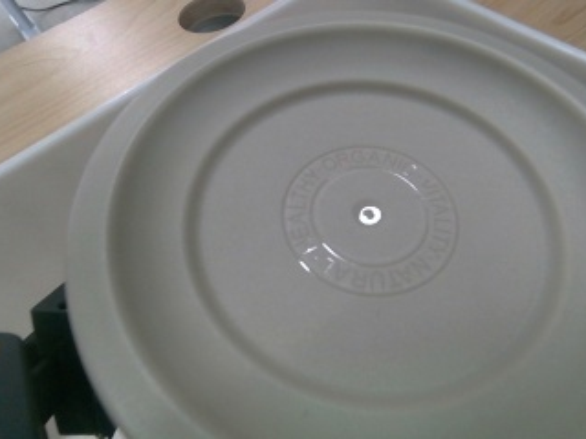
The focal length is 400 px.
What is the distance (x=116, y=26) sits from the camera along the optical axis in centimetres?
29.9

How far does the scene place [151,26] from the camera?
0.958 ft

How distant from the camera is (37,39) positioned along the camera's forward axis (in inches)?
12.00

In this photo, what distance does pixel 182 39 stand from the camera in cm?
27.9

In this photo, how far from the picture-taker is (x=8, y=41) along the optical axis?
1.452 metres

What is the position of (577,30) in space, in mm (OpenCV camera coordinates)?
(172, -115, 231)

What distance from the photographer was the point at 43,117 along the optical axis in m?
0.254

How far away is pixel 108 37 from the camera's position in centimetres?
29.3

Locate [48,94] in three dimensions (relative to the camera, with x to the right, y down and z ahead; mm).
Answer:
(-161, -83, 267)

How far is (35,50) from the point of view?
29.7 cm

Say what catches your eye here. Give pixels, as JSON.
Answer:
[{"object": "cream plate", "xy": [379, 238]}]
